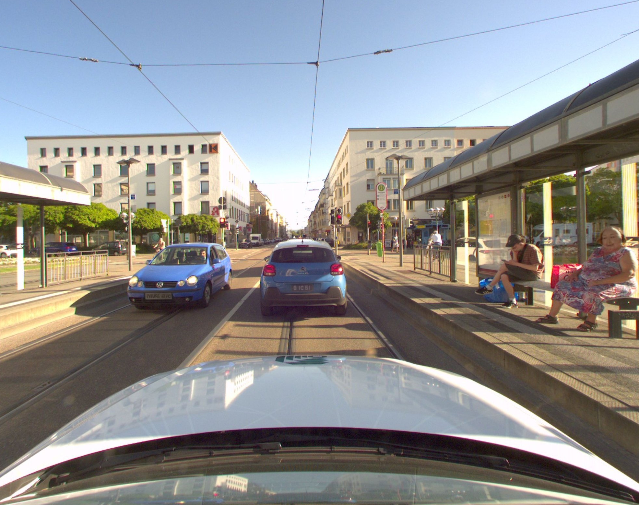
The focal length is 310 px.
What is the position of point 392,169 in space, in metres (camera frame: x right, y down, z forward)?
(11.13, -12.74, 48.97)

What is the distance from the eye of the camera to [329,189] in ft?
261

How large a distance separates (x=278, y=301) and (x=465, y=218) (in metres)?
5.38

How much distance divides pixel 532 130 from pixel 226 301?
6.60m

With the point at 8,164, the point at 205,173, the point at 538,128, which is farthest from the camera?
the point at 205,173

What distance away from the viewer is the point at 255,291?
8.95 metres

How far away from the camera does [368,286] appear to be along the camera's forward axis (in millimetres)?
9001

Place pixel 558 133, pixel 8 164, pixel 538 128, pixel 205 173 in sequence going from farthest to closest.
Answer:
pixel 205 173, pixel 8 164, pixel 538 128, pixel 558 133

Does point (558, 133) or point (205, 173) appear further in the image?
point (205, 173)

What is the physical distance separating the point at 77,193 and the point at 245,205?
2489 inches

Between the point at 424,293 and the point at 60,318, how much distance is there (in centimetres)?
732

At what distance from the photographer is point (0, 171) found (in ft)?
18.4

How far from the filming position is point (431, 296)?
20.4 feet

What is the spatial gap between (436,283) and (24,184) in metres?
9.69

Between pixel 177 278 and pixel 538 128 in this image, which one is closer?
pixel 538 128

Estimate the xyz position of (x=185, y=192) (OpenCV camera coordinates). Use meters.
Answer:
(-20.79, -9.13, 46.80)

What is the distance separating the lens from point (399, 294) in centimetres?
682

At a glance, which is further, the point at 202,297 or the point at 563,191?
the point at 563,191

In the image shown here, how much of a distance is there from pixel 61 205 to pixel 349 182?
143 ft

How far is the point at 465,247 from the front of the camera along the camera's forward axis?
8.31 meters

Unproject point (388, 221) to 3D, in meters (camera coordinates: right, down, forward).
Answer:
(8.57, -3.90, 40.38)

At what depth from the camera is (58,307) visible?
6162mm

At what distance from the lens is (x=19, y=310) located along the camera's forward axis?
17.4 feet
